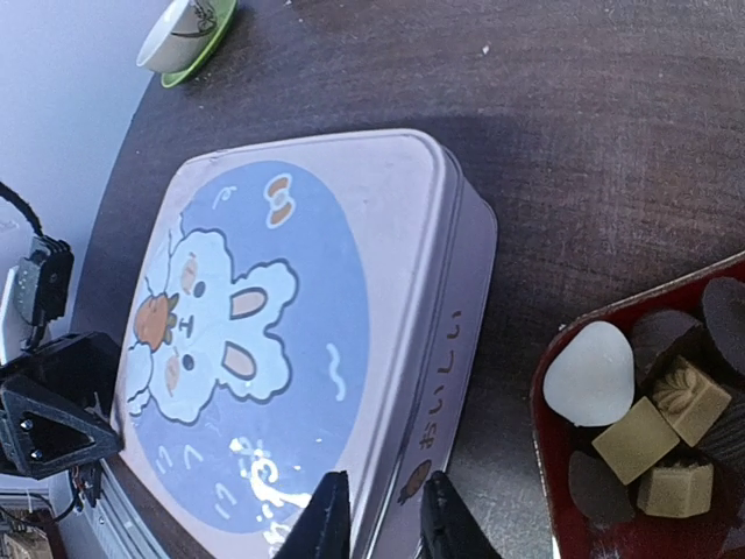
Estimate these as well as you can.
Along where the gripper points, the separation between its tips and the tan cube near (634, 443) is 0.7 centimeters.
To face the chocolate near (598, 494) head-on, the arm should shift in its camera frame down.
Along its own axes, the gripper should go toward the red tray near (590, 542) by 7.7 centimeters to the right and 4.7 centimeters down.
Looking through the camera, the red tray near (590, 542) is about 10.9 centimeters away.
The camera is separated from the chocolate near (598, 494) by 10.5 centimeters.
